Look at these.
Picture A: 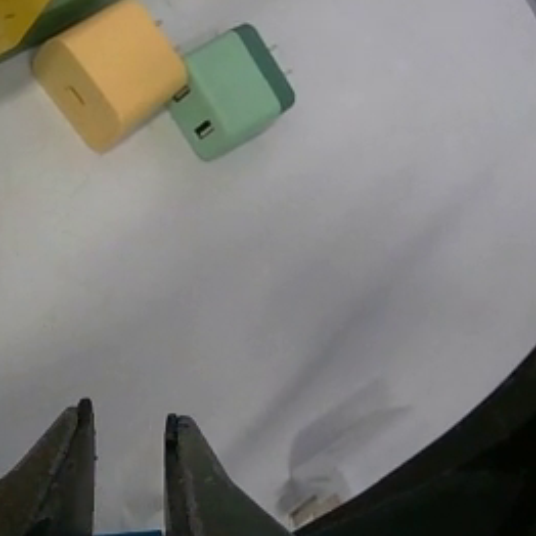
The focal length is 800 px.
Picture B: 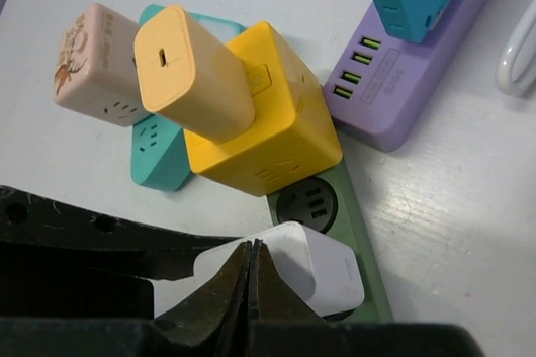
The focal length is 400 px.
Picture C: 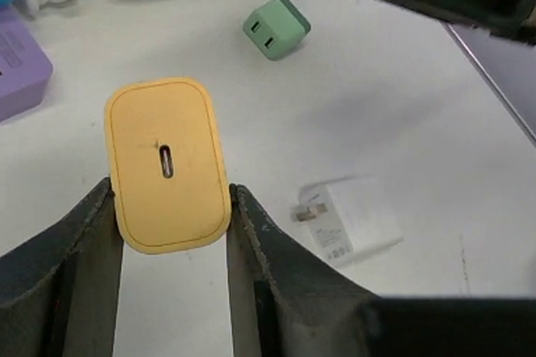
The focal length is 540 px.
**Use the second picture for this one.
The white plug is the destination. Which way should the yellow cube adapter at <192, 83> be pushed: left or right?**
left

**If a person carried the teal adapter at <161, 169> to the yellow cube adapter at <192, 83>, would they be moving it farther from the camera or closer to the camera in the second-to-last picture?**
closer

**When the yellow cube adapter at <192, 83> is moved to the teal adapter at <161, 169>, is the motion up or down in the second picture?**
down

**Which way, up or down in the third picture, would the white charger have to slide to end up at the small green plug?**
up

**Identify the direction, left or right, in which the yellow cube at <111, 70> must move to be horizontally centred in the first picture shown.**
right

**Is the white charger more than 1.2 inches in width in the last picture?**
yep

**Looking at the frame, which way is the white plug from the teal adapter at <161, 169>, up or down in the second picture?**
up

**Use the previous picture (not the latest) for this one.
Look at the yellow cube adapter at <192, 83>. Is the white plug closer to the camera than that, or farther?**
farther

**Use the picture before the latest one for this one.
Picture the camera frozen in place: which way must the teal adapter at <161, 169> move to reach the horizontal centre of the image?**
right

